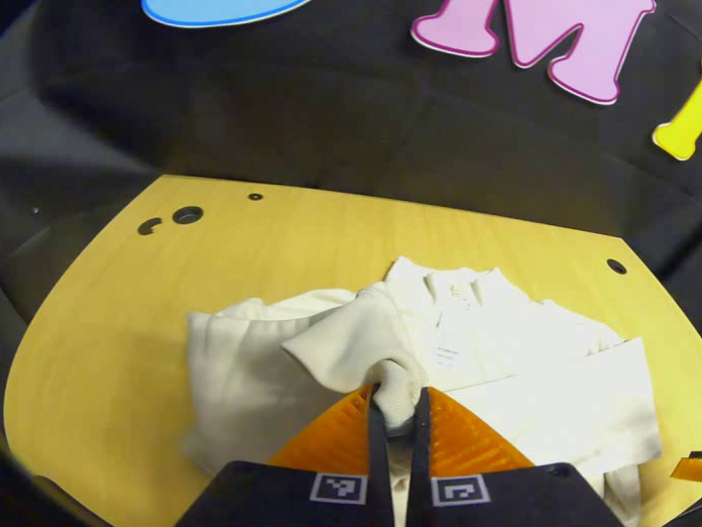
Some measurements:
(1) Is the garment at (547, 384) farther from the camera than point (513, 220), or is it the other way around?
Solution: point (513, 220)
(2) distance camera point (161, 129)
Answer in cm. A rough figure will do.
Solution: 45
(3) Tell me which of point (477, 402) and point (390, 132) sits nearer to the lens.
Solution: point (477, 402)
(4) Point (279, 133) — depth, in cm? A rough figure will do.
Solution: 47
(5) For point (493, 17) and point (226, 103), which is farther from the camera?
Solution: point (226, 103)
